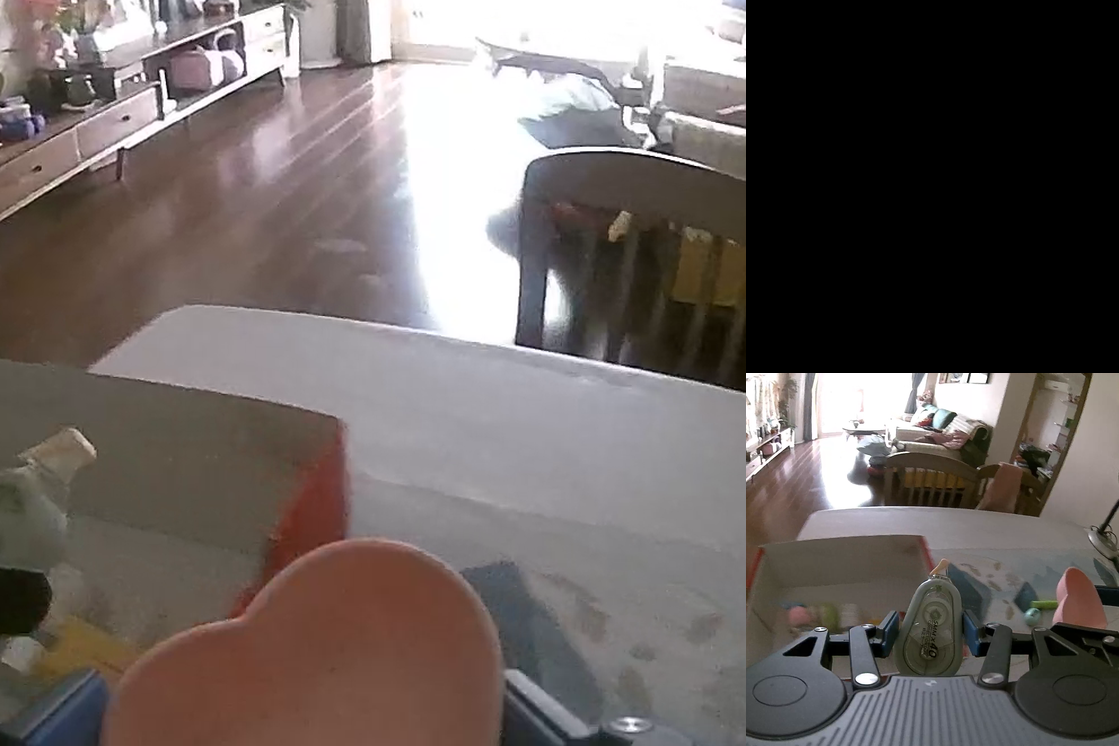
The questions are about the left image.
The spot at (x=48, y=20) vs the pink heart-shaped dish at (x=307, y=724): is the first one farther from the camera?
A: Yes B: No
A
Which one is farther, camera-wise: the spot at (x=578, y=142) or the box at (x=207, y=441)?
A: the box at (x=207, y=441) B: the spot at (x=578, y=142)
B
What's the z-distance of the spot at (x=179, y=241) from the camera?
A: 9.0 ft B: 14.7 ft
A
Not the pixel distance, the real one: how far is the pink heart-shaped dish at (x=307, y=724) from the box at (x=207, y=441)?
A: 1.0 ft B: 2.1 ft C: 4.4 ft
A
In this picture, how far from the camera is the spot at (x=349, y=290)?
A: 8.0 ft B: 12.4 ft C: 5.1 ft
A
